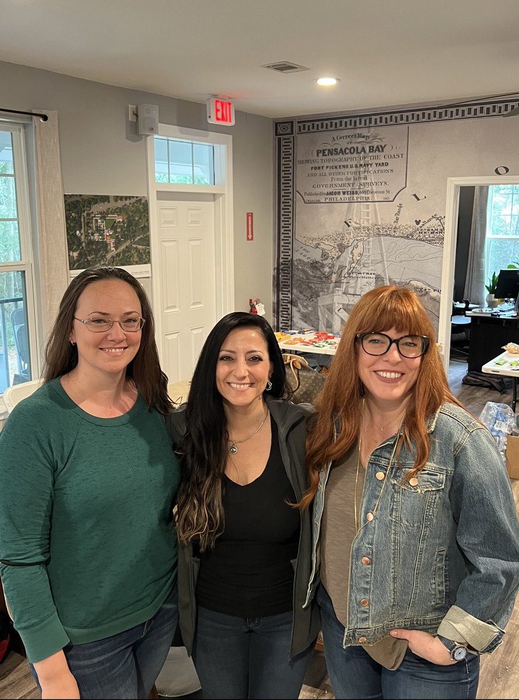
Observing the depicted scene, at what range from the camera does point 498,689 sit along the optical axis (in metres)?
2.42

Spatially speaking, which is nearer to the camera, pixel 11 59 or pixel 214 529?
pixel 214 529

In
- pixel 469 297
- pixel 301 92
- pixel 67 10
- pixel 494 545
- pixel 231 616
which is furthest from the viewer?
pixel 469 297

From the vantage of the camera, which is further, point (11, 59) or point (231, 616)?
point (11, 59)

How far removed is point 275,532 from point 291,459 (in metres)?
0.18

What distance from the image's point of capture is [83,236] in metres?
4.51

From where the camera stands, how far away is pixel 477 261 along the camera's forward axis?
29.9 feet

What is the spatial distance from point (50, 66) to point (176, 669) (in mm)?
3609

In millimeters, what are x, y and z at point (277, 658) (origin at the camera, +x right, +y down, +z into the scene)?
(45, 762, 1541)

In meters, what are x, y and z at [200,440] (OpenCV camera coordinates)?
(-0.15, 0.23, 1.56)

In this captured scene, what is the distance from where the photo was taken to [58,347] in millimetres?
1525

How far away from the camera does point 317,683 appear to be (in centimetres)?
241

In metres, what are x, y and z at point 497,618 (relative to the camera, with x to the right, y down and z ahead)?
(0.51, 0.57, 1.33)

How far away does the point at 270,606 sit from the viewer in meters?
1.53

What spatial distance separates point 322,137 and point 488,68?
88.9 inches

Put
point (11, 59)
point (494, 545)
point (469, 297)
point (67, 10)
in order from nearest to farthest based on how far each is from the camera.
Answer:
point (494, 545), point (67, 10), point (11, 59), point (469, 297)

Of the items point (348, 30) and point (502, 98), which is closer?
point (348, 30)

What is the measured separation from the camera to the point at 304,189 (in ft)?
21.3

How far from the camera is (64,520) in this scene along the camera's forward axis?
1362 millimetres

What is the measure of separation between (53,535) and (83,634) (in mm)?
233

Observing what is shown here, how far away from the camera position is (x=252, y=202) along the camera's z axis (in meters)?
6.33

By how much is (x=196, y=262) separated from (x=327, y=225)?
1.47m

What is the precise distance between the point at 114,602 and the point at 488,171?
5.16 meters
